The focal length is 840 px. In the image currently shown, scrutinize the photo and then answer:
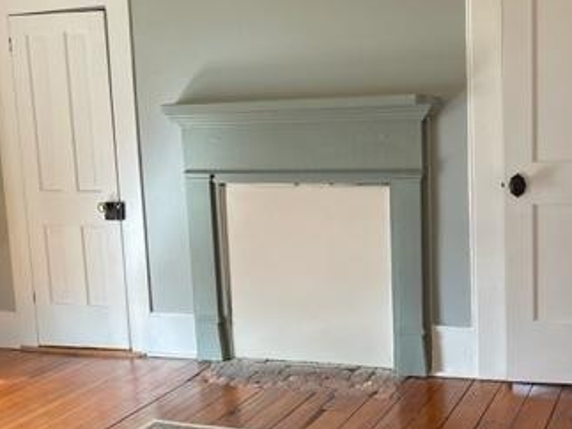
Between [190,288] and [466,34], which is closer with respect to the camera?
[466,34]

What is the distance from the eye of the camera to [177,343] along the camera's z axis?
452cm

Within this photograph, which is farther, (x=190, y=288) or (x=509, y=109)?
(x=190, y=288)

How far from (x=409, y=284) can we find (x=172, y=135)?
56.6 inches

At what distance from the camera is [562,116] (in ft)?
11.4

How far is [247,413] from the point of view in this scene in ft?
11.8

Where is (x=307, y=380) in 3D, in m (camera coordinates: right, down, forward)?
(0.10, 0.78, 3.95)

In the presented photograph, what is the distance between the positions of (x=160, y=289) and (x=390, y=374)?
135 cm

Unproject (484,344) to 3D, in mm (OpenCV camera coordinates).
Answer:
(908, 597, 3778)

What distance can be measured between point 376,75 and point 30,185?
2057mm

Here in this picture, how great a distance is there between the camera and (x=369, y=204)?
155 inches

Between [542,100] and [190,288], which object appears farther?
[190,288]

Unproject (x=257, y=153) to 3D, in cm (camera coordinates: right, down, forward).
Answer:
(-13, -29, 411)

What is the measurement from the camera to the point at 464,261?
380 centimetres

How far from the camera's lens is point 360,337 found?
4.04 metres

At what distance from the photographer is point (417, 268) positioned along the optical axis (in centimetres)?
384

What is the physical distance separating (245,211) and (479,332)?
4.25 ft

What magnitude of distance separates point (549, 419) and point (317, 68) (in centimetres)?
190

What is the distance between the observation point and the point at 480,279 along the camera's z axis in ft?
12.3

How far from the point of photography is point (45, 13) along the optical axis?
4.58m

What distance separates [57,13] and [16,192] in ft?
3.28
